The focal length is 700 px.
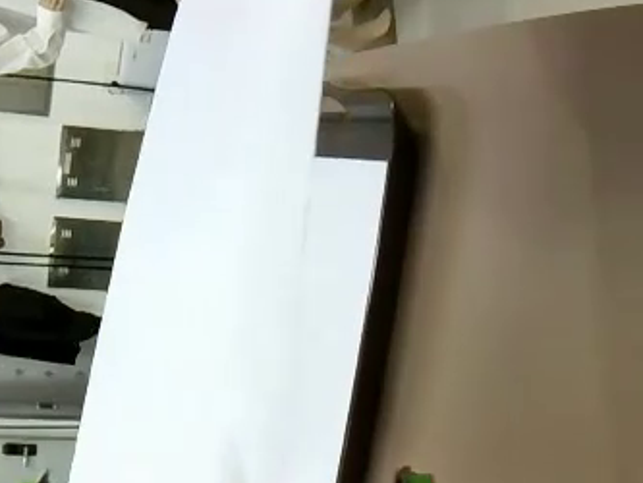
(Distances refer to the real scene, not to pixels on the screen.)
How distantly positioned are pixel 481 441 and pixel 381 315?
0.375 feet

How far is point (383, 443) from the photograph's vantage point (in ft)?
1.510

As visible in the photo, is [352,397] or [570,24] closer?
[570,24]

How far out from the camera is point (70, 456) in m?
4.256

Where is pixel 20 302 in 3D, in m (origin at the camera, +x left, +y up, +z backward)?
(1.751, -0.345, -3.799)

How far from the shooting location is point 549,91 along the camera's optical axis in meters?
0.342

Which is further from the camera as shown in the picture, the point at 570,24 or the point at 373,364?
the point at 373,364

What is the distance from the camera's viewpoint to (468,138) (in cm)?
40.5

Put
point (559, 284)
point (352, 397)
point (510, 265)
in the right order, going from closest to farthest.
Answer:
point (559, 284), point (510, 265), point (352, 397)

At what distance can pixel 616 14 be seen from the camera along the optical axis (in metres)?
0.298

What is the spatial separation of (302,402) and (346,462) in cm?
12.7

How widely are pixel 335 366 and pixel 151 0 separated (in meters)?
1.604

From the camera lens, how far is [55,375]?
422.6 centimetres

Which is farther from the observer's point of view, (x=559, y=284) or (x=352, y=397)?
(x=352, y=397)

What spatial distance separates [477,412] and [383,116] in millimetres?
215

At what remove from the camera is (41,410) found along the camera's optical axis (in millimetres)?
4201

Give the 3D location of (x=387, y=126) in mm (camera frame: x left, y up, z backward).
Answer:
(-47, 80, -483)

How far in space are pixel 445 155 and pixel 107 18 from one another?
1684mm

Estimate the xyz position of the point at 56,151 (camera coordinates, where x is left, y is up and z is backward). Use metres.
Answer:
(1.549, 0.549, -3.904)

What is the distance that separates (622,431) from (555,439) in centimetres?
4.4

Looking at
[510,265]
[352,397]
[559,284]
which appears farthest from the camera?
[352,397]

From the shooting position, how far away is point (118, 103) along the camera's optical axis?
3.994 metres

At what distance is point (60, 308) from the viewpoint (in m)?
3.887
